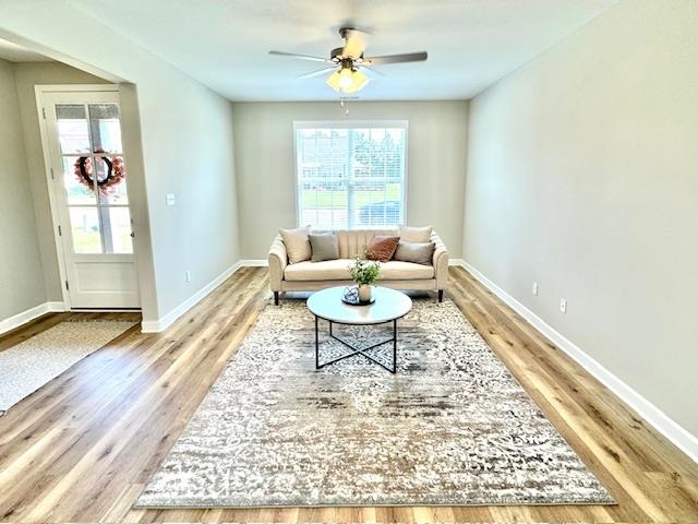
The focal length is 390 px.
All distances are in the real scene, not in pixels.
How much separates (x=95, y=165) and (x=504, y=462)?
14.9ft

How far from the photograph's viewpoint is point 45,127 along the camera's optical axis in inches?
161

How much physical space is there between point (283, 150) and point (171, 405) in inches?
184

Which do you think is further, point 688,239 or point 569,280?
point 569,280

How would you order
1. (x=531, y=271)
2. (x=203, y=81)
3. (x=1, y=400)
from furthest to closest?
(x=203, y=81) → (x=531, y=271) → (x=1, y=400)

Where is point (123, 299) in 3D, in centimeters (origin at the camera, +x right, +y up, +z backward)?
(-253, -42, -442)

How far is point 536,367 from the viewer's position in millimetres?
3053

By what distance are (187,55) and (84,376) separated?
3008mm

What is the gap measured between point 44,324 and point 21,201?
1309mm

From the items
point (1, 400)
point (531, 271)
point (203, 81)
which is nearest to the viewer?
point (1, 400)

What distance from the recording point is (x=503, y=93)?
15.7ft

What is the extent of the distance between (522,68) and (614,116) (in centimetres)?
181

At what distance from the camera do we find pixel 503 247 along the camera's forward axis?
482 centimetres

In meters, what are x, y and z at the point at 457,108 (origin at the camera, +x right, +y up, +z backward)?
(1.72, 2.43, -6.24)

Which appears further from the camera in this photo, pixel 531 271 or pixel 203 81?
pixel 203 81

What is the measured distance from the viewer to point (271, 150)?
638 cm

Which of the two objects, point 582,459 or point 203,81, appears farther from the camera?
point 203,81

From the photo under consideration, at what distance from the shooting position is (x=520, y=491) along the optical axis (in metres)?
1.82

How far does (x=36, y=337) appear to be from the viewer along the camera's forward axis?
3723mm

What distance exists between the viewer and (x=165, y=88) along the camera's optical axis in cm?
401

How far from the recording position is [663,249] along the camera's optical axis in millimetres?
2287

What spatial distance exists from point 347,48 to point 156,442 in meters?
3.04

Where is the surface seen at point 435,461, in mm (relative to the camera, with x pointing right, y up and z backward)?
(447, -1025, -2027)
